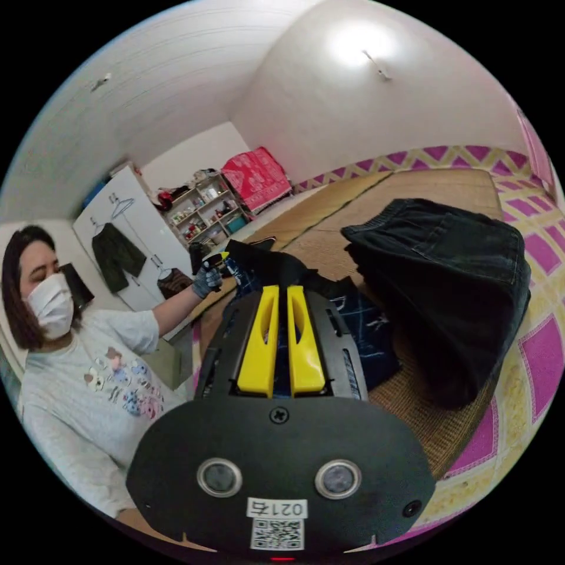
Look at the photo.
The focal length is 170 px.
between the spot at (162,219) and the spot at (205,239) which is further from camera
The spot at (205,239).
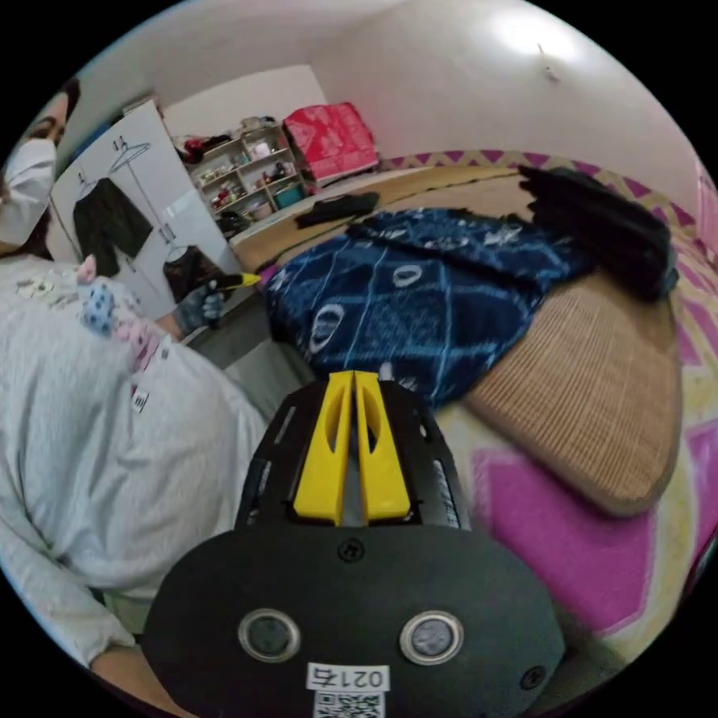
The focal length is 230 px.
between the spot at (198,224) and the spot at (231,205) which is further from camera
The spot at (231,205).
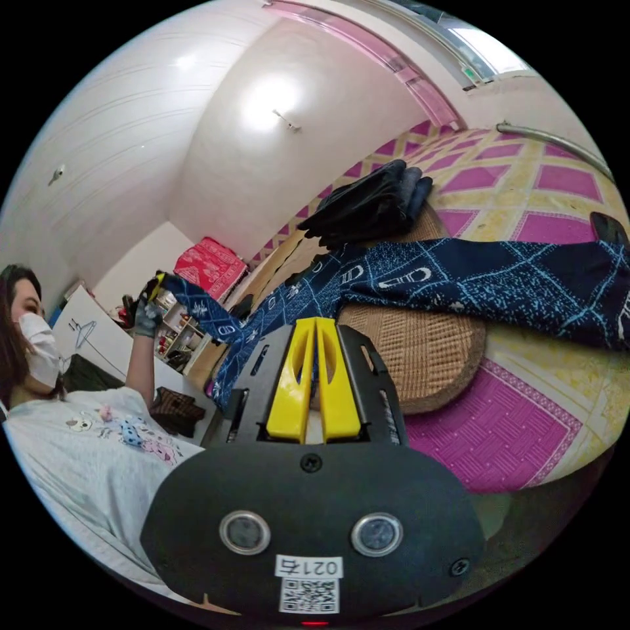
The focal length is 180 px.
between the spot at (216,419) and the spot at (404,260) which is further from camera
The spot at (216,419).
